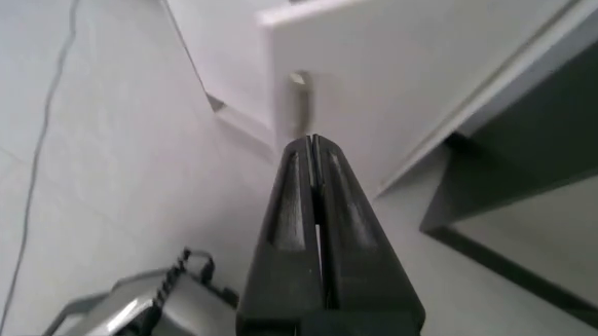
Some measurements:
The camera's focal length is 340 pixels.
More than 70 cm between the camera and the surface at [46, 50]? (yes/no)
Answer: yes
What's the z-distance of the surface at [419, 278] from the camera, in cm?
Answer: approximately 94.7 cm
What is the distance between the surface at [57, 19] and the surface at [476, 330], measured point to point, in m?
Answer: approximately 1.641 m
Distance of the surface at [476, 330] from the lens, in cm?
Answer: approximately 90.3 cm
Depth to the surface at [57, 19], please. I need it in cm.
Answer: approximately 113.4 cm
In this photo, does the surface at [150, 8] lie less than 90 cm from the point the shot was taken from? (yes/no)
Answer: no
